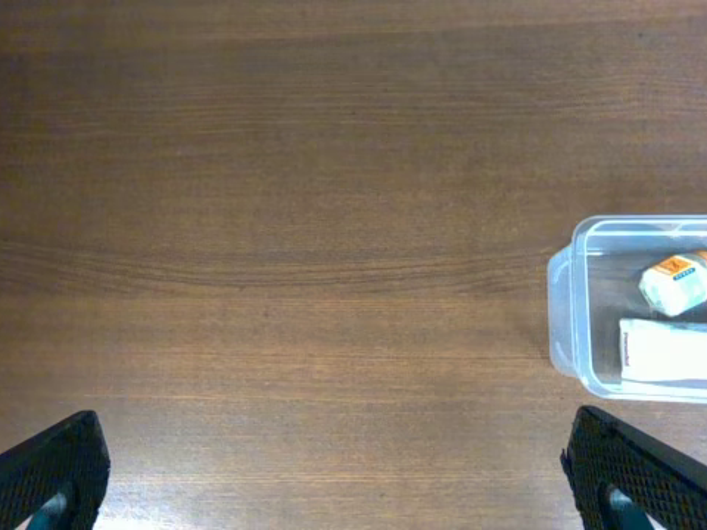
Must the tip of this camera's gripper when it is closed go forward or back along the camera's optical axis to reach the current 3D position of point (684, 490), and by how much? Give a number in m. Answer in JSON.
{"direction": "back", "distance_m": 0.030}

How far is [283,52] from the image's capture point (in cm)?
51.0

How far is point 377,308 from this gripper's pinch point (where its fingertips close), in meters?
0.365

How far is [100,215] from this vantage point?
49.4 cm

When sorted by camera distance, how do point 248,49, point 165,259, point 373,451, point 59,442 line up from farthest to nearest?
point 248,49, point 165,259, point 373,451, point 59,442

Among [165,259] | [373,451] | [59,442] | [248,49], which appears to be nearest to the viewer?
[59,442]

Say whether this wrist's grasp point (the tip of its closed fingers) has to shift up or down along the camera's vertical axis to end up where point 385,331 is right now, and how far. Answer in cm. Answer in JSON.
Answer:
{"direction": "down", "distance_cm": 3.0}

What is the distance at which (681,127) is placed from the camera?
1.534 feet

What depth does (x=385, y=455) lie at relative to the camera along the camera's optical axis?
43.7 centimetres

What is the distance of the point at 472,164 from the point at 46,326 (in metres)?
0.461

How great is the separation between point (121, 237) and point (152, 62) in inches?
7.80

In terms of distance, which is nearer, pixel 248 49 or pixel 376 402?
pixel 376 402

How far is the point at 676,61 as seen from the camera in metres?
0.478

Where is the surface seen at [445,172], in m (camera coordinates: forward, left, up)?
(0.476, -0.091, 0.091)

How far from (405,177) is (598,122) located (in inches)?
7.76

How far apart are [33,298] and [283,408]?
0.287 meters

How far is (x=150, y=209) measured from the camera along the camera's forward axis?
49.1cm

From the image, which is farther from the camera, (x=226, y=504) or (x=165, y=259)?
(x=165, y=259)

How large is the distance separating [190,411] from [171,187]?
22.7 centimetres

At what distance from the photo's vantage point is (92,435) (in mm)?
89

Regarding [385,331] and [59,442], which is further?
[385,331]

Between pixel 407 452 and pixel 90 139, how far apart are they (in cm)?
46.0

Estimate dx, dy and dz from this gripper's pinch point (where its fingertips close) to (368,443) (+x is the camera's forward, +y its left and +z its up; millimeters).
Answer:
(345, -17, -131)

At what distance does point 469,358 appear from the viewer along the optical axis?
446mm

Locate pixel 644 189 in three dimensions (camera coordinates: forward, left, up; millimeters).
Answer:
(460, -278, 73)

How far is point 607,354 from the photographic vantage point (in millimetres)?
438

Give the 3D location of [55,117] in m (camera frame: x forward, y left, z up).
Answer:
(0.517, 0.329, 0.163)
